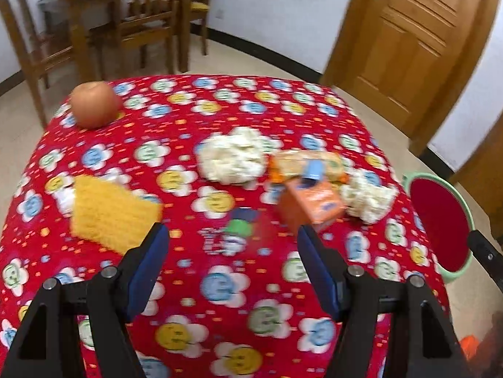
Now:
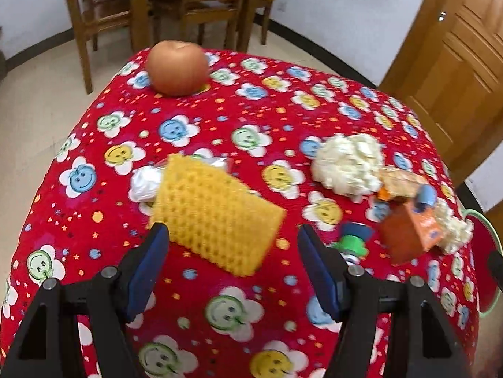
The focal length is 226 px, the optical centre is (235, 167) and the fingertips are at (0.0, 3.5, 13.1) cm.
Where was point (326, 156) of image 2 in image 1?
[203, 154]
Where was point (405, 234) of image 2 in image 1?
[295, 210]
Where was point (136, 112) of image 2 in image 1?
[66, 148]
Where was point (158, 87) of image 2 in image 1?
[81, 123]
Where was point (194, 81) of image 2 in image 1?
[106, 113]
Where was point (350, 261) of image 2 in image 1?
[234, 242]
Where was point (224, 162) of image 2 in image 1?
[127, 176]
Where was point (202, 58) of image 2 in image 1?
[111, 92]
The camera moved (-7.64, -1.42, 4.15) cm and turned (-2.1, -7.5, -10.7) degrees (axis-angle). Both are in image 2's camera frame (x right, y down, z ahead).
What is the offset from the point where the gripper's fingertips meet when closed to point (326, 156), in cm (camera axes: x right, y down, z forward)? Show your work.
Match in image 1: (203, 154)
Lens distortion: small
With the camera's turn undone = (203, 154) rotated by (2.1, 7.5, 10.7) degrees = (236, 143)
Disparity in x = 236 - 326 = -90 px
Pixels from centre = 236 - 235 = 1 px
Depth = (focal length × move right - pixels from centre × move ahead) / disparity = (226 × (-7.64) - 1 × 4.15) / (-90) = (-1726.64 - 4.15) / (-90) = -1730.79 / (-90) = 19.2 cm
Right of the camera ≈ 8.2 cm
Down from the camera ≈ -1.0 cm
Offset = (right, down, depth) - fingertips = (8.2, -1.0, 19.2) - (0.0, 3.5, 13.1) = (8.2, -4.5, 6.1) cm
Between the fingers? no
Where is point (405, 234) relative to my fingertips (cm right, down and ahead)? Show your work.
Match in image 1: (295, 210)
Lens distortion: too large to triangulate
Estimated depth ≈ 14.8 cm
Right of the camera ≈ 14.7 cm
Down from the camera ≈ 5.8 cm
Offset = (right, down, depth) - fingertips = (14.7, 5.8, 14.8) - (0.0, 3.5, 13.1) = (14.7, 2.3, 1.7) cm
Between the fingers? no
